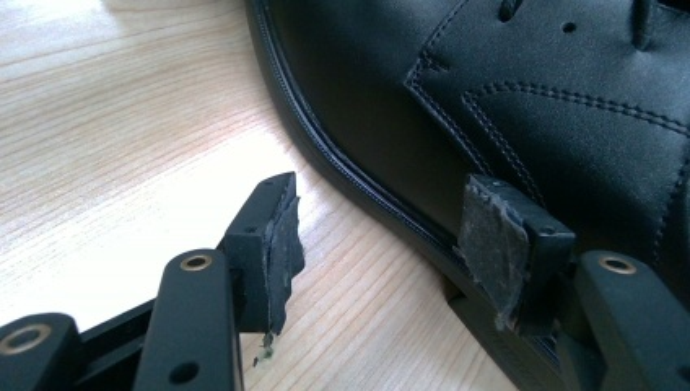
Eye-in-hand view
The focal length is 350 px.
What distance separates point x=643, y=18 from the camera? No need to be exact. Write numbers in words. Nine centimetres
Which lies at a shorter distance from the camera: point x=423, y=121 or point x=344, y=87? Point x=423, y=121
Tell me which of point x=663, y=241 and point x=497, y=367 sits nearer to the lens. Point x=663, y=241
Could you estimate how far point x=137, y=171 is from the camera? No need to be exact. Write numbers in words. Thirteen centimetres
